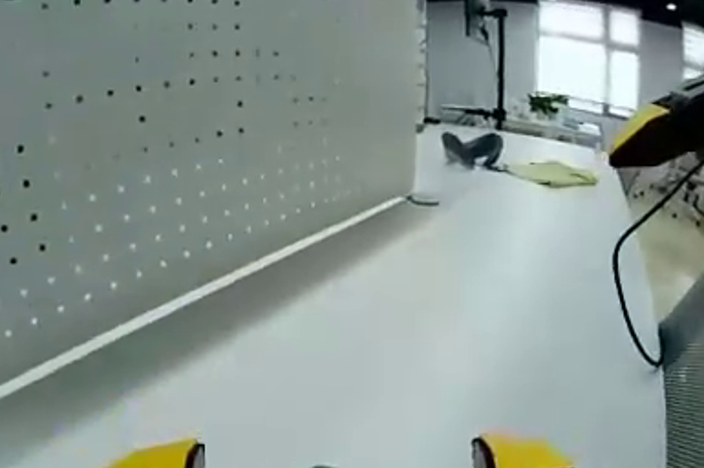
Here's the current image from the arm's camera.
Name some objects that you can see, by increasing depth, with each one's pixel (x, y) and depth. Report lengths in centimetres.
yellow cloth: [554, 174]; 85.5 cm
green potted plant: [544, 105]; 332.6 cm

